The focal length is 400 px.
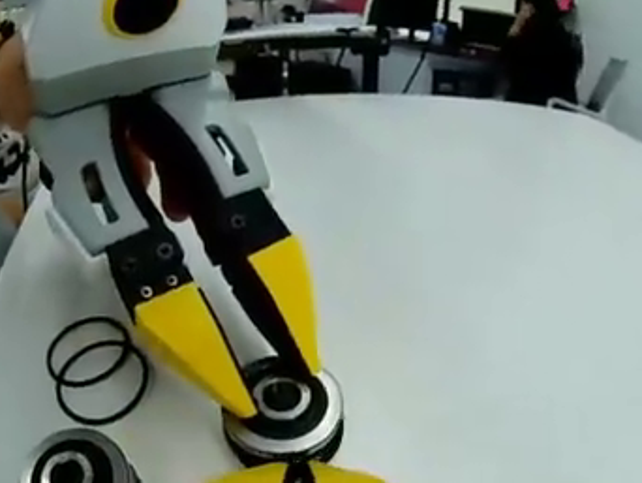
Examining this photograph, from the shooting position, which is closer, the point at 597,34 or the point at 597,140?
the point at 597,140

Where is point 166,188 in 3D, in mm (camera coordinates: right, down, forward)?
(-71, -25, 172)

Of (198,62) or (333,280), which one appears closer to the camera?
(198,62)

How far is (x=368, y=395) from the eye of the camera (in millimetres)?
149

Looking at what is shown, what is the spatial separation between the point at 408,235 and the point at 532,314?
0.303 ft

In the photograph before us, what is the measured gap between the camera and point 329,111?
1.615 feet

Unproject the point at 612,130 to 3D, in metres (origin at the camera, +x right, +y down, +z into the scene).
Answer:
(0.623, -0.244, 0.656)

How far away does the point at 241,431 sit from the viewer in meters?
0.117

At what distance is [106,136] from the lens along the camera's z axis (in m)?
0.122

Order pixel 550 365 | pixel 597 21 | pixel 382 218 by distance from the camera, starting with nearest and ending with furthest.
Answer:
pixel 550 365, pixel 382 218, pixel 597 21

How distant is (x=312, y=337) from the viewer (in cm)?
13.4

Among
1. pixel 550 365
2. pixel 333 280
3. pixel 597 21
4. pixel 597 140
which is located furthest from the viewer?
pixel 597 21

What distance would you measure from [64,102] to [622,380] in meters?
0.273

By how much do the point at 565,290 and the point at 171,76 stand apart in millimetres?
238

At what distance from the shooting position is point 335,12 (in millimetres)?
639

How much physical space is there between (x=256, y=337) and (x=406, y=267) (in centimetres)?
9.5

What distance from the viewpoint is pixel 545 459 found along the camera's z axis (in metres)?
0.121

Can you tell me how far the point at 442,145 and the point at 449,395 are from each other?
315 mm

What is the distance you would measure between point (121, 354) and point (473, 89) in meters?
1.960

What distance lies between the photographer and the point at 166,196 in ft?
0.576

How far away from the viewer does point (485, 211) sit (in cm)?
28.4

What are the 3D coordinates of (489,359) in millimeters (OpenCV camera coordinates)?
(78, 53, 165)

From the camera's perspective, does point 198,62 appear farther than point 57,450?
Yes
